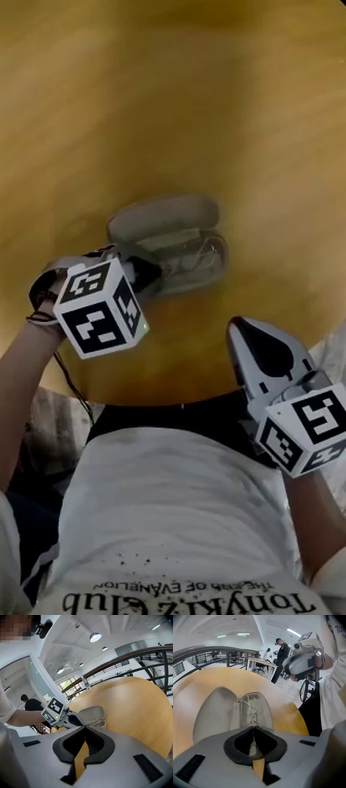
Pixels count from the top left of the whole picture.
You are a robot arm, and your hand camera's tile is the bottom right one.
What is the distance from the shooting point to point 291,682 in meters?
2.854

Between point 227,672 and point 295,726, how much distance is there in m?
0.480

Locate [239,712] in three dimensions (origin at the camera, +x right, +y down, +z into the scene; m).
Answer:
(-0.051, 0.030, 0.125)

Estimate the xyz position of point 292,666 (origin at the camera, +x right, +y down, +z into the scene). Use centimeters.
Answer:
(7.1, -7.1, 8.4)

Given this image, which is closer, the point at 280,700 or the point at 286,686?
the point at 280,700

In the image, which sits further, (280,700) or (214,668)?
(214,668)

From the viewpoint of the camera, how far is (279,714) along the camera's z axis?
18.4cm

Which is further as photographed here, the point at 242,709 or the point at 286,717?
the point at 286,717

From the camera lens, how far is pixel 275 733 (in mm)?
70

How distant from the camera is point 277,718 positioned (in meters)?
0.169

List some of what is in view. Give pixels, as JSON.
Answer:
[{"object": "person", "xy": [282, 649]}]

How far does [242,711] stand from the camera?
139 millimetres

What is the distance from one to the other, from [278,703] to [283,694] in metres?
0.104

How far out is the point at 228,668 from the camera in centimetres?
33.7

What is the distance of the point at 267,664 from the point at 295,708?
164.3cm

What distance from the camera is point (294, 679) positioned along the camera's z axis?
14.5 cm

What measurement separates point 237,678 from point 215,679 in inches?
4.89

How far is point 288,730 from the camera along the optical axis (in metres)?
0.152
